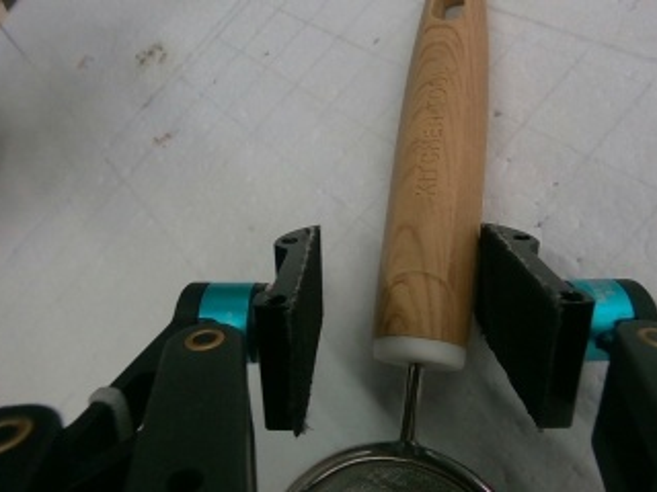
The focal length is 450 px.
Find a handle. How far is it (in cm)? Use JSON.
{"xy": [438, 177], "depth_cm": 11.2}
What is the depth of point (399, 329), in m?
0.10
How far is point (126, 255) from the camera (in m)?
0.17
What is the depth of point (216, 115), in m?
0.17
